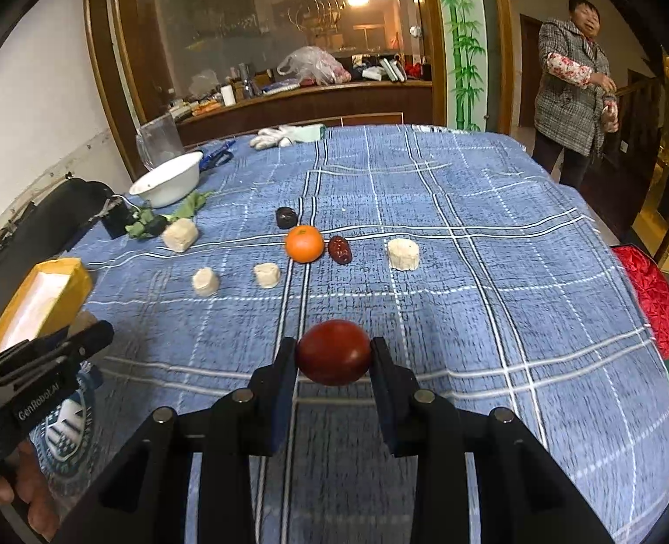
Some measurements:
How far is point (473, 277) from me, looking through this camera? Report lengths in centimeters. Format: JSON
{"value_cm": 19.1}
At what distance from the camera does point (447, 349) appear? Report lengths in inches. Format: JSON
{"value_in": 6.1}
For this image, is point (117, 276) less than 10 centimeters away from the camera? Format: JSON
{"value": false}
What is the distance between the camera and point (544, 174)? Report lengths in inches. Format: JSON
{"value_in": 12.2}
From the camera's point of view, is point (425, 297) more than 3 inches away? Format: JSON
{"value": true}
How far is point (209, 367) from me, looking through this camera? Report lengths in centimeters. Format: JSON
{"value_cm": 16.5}
